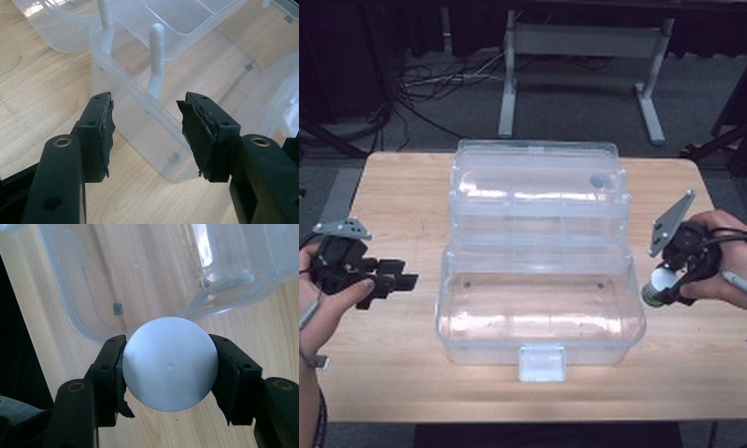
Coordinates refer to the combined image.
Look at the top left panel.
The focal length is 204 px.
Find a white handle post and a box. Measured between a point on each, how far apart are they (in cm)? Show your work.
White handle post: at (157, 60), depth ~ 15.2 cm
Box: at (197, 84), depth ~ 32.8 cm
Difference across the image ~ 8.6 cm
Depth difference = 32.8 - 15.2 = 17.6 cm
Total distance = sqrt(difference across the image**2 + depth difference**2) = sqrt(8.6**2 + 17.6**2) = 19.6 cm
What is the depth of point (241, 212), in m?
0.067
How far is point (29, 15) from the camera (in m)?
0.302
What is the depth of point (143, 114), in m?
0.192
